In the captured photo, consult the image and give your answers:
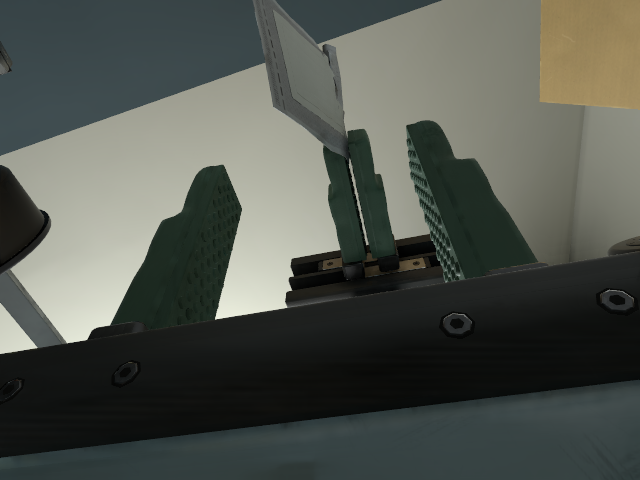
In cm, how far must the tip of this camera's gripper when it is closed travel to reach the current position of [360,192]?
8.6

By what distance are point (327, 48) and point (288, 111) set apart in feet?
0.287

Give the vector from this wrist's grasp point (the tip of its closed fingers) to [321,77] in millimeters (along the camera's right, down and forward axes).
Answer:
(1, -59, 69)

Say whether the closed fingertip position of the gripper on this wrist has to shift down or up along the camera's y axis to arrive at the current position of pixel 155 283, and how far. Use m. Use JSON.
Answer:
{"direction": "down", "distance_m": 0.035}

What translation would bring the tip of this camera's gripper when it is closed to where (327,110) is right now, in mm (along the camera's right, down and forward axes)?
(4, -40, 63)

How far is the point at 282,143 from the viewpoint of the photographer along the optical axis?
1.089 metres

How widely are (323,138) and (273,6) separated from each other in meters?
0.066

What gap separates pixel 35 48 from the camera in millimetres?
759

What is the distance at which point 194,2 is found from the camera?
2.853 feet

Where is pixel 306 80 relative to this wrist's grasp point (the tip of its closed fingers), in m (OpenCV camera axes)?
(-0.006, -0.051, 0.052)

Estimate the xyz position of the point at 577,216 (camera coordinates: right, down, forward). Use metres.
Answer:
(1.245, -0.114, 2.060)

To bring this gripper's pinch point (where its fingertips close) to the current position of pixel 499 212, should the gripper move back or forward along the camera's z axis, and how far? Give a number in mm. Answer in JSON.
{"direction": "back", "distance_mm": 56}

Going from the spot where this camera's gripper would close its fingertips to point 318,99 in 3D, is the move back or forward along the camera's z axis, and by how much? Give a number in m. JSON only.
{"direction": "forward", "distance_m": 0.058}

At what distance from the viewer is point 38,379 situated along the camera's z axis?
6.9cm

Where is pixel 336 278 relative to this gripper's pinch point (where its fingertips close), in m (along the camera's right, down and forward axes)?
(0.011, 0.050, 0.126)

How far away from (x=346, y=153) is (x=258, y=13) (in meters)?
0.076

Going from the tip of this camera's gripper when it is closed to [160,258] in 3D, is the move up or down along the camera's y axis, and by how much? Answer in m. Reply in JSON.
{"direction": "down", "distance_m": 0.030}

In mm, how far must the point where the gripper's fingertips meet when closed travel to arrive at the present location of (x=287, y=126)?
969

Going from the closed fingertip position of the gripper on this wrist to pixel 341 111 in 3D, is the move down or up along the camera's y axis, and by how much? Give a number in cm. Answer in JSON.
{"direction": "up", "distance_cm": 4.4}

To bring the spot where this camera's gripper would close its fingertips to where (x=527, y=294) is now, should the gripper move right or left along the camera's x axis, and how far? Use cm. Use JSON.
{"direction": "right", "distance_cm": 3.0}
